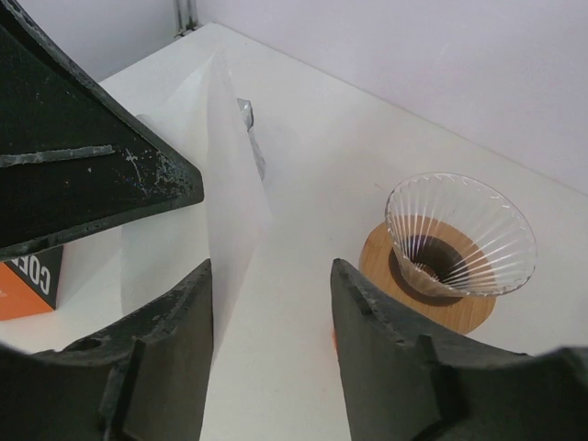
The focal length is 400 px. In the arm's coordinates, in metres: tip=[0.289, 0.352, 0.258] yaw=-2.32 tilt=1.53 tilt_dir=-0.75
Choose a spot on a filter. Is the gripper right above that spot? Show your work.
Filter: at (461, 234)
Going straight down, the gripper lands at: (258, 406)
Gap right in the image ~ 0.137 m
Gap up in the image ~ 0.081 m
Image right, in the arm's axes = (cos(yaw), sin(yaw)) = (cos(-2.32), sin(-2.32)) = (-0.681, -0.732)
Image up, in the arm's axes = (-sin(yaw), cos(yaw)) = (0.732, -0.681)
Move = gap right * image right + gap up * image up = 0.137 * (-0.681, -0.732) + 0.081 * (0.732, -0.681) = (-0.034, -0.155) m
New position = tip + move = (0.289, 0.352) + (-0.034, -0.155) = (0.255, 0.197) m
Length of the move = sqrt((-0.034)**2 + (-0.155)**2) = 0.159 m
Lined up (within 0.02 m)? 0.159 >= 0.02, so no
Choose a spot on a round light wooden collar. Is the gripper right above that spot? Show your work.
Round light wooden collar: at (461, 314)
Going straight down, the gripper lands at: (258, 406)
Gap right in the image ~ 0.133 m
Gap up in the image ~ 0.031 m
Image right, in the arm's axes = (cos(yaw), sin(yaw)) = (cos(-2.32), sin(-2.32)) = (-0.681, -0.732)
Image up, in the arm's axes = (-sin(yaw), cos(yaw)) = (0.732, -0.681)
Move = gap right * image right + gap up * image up = 0.133 * (-0.681, -0.732) + 0.031 * (0.732, -0.681) = (-0.068, -0.118) m
New position = tip + move = (0.289, 0.352) + (-0.068, -0.118) = (0.221, 0.234) m
Length of the move = sqrt((-0.068)**2 + (-0.118)**2) = 0.136 m
Lined up (within 0.02 m)? 0.136 >= 0.02, so no
